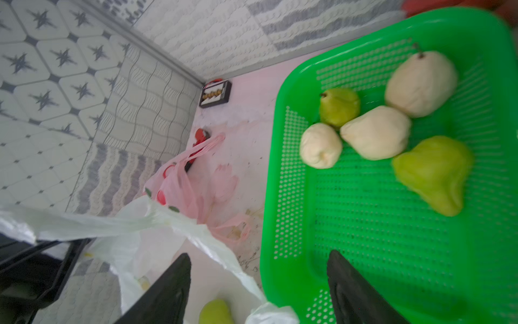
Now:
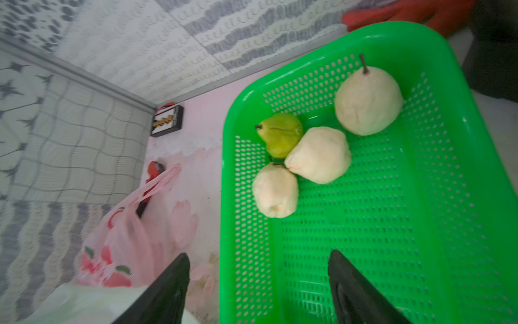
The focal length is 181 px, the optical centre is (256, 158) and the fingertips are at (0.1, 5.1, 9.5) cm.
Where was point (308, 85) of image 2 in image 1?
[361, 66]
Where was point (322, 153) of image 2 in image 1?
[380, 131]
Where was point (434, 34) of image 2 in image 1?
[499, 23]
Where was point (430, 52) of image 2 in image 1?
[490, 38]
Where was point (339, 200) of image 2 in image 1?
[375, 172]
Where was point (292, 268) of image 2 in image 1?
[322, 226]
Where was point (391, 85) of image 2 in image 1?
[446, 69]
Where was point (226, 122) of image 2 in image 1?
[280, 93]
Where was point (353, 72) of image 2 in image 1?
[408, 55]
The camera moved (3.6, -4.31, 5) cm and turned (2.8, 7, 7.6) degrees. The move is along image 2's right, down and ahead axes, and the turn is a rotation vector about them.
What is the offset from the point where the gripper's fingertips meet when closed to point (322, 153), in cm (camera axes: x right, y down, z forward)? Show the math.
In image 1: (380, 131)
Lens distortion: small, but non-square pixels can throw off triangulation
Depth ~ 22.1 cm
Right of the camera = (x - centre x) * depth / focal length = (322 - 256) * 22.1 / 181 = 8.1 cm
Down from the camera = (y - centre y) * depth / focal length = (153 - 158) * 22.1 / 181 = -0.6 cm
From the fingertips = (right, down, depth) - fingertips = (8.1, -0.6, 22.1) - (0.1, 5.1, 9.5) = (8.0, -5.7, 12.6) cm
Between the fingers? no
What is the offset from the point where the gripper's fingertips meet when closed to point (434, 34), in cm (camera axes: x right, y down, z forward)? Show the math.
In image 1: (499, 23)
Lens distortion: small, but non-square pixels can throw off triangulation
Depth ~ 16.4 cm
Right of the camera ~ 16.2 cm
Down from the camera ~ -10.5 cm
From the fingertips = (right, down, depth) - fingertips = (16.2, -10.5, 16.4) - (0.1, 5.1, 9.5) = (16.1, -15.6, 6.9) cm
Between the fingers? no
